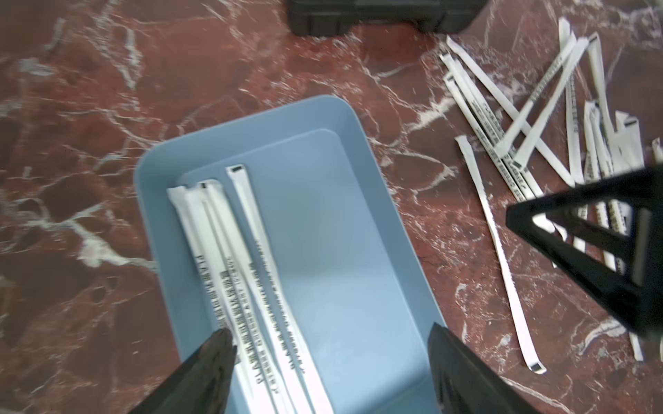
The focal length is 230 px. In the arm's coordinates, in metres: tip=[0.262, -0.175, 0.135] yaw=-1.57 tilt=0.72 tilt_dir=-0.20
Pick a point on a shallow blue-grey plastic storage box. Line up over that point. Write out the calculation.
Shallow blue-grey plastic storage box: pixel (355, 285)
Spot straight below the gripper: (307, 298)
Error right in the picture: about 0.044 m
Error up in the picture: about 0.010 m
Picture right, in the arm's axes = (cos(yaw), sin(yaw)) = (cos(-1.57), sin(-1.57)) = (0.001, -1.000)
Picture up, in the arm's axes = (-sin(yaw), cos(yaw)) = (1.000, 0.001)
Move = error right * picture right + error up * picture up = 0.044 * (0.001, -1.000) + 0.010 * (1.000, 0.001) = (0.010, -0.044) m
Target = tip + move = (0.262, -0.175) + (0.010, -0.044) = (0.272, -0.219) m
Distance to move = sqrt(0.010^2 + (-0.044)^2) = 0.045 m
Lined up to begin with (within 0.02 m)? 0.045 >= 0.02, so no
